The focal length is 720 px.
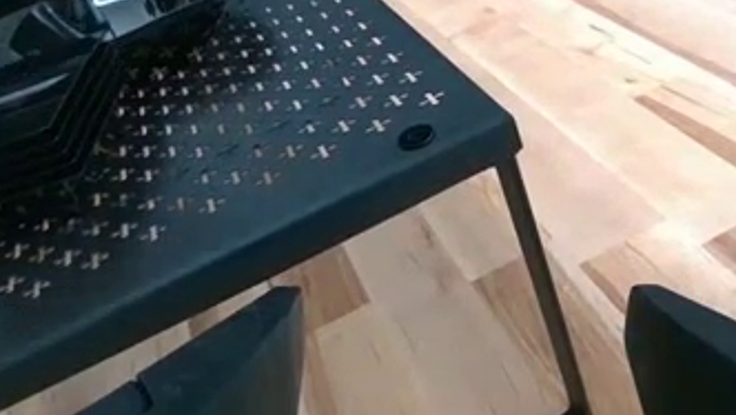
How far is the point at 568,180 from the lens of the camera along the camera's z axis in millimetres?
354

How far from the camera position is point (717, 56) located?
390 millimetres

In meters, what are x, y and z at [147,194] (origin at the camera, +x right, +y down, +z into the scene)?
(-0.060, -0.004, 0.198)

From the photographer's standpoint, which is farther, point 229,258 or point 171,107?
point 171,107

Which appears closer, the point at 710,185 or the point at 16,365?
the point at 16,365

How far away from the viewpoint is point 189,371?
78 mm

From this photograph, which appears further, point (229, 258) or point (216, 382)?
point (229, 258)

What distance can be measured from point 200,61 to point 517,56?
0.866 feet

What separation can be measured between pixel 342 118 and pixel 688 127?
0.23 meters

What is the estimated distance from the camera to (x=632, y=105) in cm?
38.3

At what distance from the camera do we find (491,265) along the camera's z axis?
327 millimetres

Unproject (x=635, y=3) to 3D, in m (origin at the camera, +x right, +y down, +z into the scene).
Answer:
(0.180, -0.137, 0.467)

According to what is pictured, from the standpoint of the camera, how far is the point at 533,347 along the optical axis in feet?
0.93

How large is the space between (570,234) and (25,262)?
0.23 meters

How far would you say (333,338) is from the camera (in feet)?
1.06

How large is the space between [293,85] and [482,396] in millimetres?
139

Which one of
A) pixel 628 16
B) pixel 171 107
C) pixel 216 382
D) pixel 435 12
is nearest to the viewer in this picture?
pixel 216 382

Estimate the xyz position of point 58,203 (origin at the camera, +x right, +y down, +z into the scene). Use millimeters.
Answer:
(-88, -1, 209)

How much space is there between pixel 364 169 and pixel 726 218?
0.657 feet

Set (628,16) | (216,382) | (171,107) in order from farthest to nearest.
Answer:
(628,16) → (171,107) → (216,382)

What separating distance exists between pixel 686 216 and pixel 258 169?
20.8 cm

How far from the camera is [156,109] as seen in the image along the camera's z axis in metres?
0.24

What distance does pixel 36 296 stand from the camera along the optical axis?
0.584 ft
